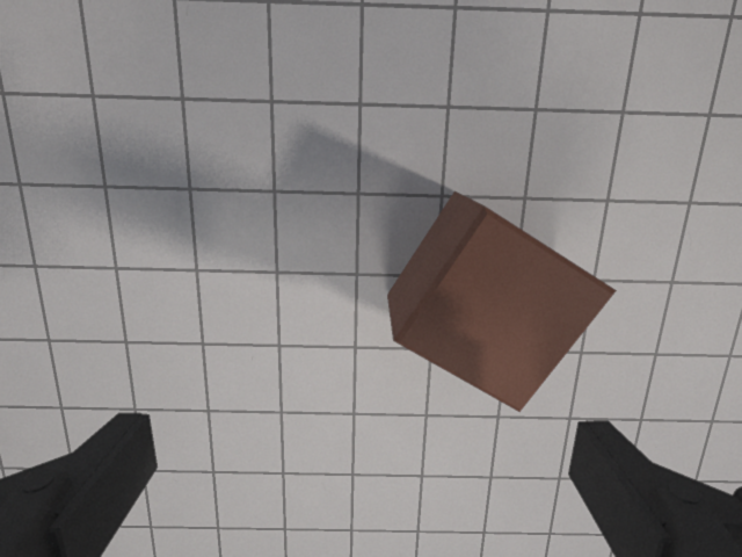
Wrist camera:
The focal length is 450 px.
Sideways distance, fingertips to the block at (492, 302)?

right by 0.031 meters

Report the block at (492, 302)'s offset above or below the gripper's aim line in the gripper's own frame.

up by 0.026 meters

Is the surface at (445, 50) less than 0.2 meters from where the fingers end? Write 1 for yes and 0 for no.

1

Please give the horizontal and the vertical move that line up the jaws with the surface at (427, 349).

right by 0.016 meters and up by 0.013 meters

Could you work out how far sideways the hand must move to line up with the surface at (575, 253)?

right by 0.068 meters

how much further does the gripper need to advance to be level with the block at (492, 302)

approx. 0.020 meters

